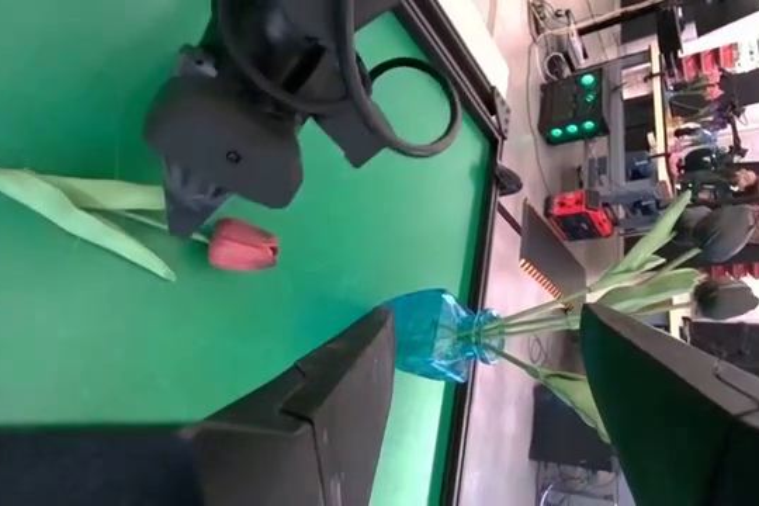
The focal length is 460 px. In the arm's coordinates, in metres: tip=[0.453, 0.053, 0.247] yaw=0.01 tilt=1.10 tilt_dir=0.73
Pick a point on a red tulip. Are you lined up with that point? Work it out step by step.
Red tulip: at (245, 245)
Going straight down, the gripper lands at: (69, 350)
Gap right in the image ≈ 0.077 m
Gap up in the image ≈ 0.072 m
Image right, in the arm's axes = (cos(yaw), sin(yaw)) = (cos(0.01), sin(0.01)) = (1.000, 0.010)
Image up, in the arm's axes = (-sin(yaw), cos(yaw)) = (-0.010, 1.000)
Move = gap right × image right + gap up × image up = 0.077 × (1.000, 0.010) + 0.072 × (-0.010, 1.000) = (0.076, 0.073) m
Goal = tip + move = (0.453, 0.053) + (0.076, 0.073) = (0.529, 0.126) m
Length of the move = √(0.076² + 0.073²) = 0.105 m
Lined up (within 0.02 m)? 0.105 ≥ 0.02, so no
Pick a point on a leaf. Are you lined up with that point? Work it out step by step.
Leaf: at (20, 184)
Going straight down, the gripper lands at: (69, 350)
Gap right in the image ≈ -0.037 m
Gap up in the image ≈ 0.081 m
Image right, in the arm's axes = (cos(yaw), sin(yaw)) = (cos(0.01), sin(0.01)) = (1.000, 0.010)
Image up, in the arm's axes = (-sin(yaw), cos(yaw)) = (-0.010, 1.000)
Move = gap right × image right + gap up × image up = -0.037 × (1.000, 0.010) + 0.081 × (-0.010, 1.000) = (-0.038, 0.081) m
Goal = tip + move = (0.453, 0.053) + (-0.038, 0.081) = (0.415, 0.134) m
Length of the move = √((-0.038)² + 0.081²) = 0.089 m
Lined up (within 0.02 m)? 0.089 ≥ 0.02, so no
